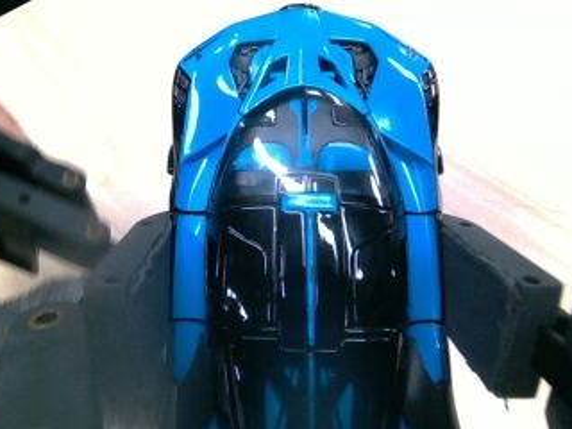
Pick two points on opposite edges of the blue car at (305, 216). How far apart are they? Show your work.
True span ~ 5.5 cm
Endpoints: (175, 219), (437, 214)
Span in the image = sqrt((437 - 175)**2 + (219 - 214)**2) = 262 px
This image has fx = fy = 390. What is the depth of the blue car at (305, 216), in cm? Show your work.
Depth = focal length * true span / span in the image = 390 * 5.5 / 262 = 8.2 cm
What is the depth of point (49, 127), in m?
0.30
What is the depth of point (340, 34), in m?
0.09
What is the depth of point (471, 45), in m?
0.29
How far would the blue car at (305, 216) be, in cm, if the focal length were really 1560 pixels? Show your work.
Depth = focal length * true span / span in the image = 1560 * 5.5 / 262 = 32.7 cm
